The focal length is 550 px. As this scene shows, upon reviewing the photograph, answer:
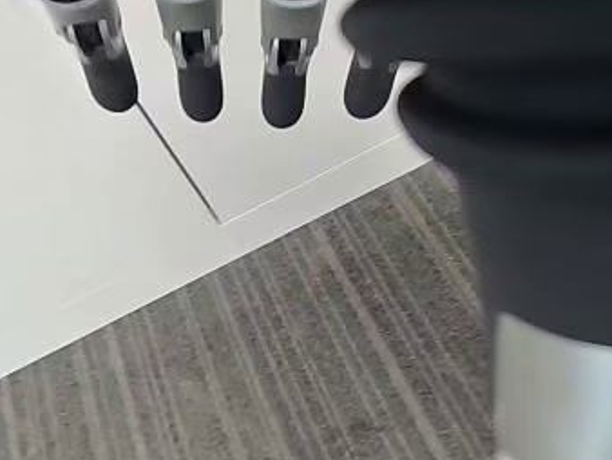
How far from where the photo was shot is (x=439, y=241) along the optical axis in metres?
0.618

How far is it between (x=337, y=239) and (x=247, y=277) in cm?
11.4

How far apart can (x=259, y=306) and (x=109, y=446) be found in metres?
0.210

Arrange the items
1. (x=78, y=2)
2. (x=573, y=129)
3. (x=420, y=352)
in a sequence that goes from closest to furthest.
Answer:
(x=573, y=129) < (x=78, y=2) < (x=420, y=352)

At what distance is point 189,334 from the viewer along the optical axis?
2.026 ft

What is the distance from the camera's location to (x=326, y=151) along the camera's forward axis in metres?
0.645

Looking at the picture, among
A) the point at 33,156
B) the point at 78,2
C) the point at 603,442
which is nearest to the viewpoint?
the point at 603,442

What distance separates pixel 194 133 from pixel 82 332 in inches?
11.99

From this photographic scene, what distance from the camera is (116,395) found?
60.2 cm

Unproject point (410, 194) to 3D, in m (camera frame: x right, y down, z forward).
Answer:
(0.124, -0.043, 0.646)

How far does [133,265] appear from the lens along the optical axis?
0.619 m

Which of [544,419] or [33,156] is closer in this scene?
[544,419]

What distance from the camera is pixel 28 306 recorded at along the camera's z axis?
603mm

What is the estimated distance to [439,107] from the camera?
61 millimetres

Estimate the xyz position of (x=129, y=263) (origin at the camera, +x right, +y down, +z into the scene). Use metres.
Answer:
(-0.198, 0.037, 0.617)

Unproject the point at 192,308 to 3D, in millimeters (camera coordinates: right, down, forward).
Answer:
(-127, 89, 631)

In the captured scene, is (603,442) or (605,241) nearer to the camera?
(605,241)

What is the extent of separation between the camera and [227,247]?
0.657m

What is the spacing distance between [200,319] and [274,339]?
90mm

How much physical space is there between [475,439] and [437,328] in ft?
0.343

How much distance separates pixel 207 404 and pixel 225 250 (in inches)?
6.82

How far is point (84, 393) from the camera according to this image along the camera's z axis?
0.607 metres

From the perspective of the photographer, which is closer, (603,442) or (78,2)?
(603,442)
